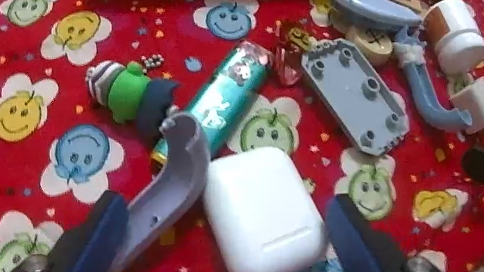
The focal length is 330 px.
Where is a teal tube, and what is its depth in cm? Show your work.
Position in the image: (222, 103)
Opposite edges: (210, 82), (246, 108)
Span in pixels = √((246 − 210)² + (108 − 82)²) = 44 px
Actual span ≈ 2.1 cm
Distance from the camera = focal length × actual span / span in pixels = 330 × 2.1 / 44 = 15.8 cm
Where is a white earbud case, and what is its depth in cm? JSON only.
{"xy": [263, 217], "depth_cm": 12.2}
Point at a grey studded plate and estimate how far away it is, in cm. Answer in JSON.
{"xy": [355, 97], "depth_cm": 17.3}
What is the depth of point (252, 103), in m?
0.165
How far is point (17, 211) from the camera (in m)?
0.121
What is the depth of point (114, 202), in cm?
10.1
